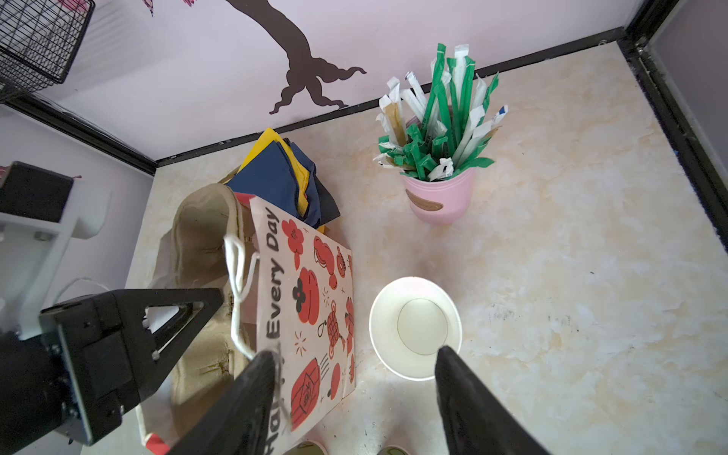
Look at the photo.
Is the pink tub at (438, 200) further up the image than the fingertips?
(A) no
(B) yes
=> B
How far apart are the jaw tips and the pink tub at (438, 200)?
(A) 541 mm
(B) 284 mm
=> B
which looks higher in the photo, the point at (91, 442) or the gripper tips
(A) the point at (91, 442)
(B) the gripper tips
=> B
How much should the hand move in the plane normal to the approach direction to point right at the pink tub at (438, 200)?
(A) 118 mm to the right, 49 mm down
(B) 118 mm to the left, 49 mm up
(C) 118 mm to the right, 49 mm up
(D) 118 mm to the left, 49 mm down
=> A
